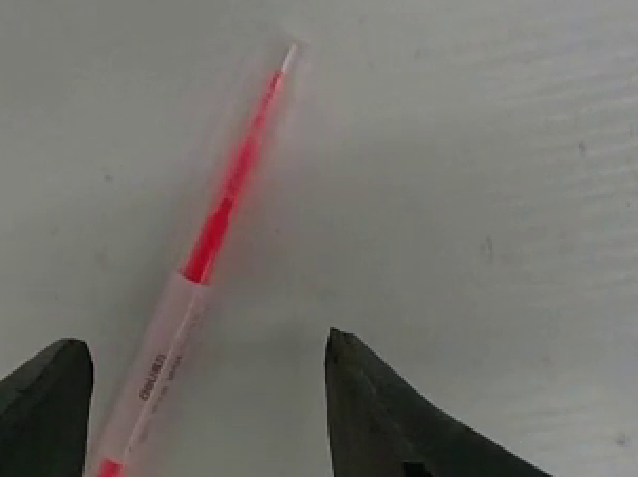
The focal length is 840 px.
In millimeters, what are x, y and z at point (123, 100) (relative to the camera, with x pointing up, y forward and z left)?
(29, 175, 42)

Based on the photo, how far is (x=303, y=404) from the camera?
187 millimetres

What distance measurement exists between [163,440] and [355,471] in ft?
0.302

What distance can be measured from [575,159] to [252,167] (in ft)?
0.210

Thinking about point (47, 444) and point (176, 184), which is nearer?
point (47, 444)

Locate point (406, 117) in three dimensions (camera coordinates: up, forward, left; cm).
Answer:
(2.4, 16.9, -1.7)

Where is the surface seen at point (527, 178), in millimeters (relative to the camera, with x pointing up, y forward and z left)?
(12, 169, -41)

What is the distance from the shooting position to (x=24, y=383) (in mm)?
114

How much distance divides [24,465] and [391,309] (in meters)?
0.096

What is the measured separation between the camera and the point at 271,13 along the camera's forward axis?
0.549 feet

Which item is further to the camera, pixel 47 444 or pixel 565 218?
pixel 565 218

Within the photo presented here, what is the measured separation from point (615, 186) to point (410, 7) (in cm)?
5.3

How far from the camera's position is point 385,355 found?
0.182 meters

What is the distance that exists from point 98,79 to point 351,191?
5.9 cm

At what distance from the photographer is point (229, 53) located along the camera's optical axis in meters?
0.170

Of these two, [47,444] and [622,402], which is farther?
[622,402]

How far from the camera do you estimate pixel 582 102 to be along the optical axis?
6.47 inches

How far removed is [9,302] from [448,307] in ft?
0.328

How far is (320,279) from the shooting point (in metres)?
0.179

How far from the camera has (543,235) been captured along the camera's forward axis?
171mm

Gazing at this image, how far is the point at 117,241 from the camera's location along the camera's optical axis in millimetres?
183
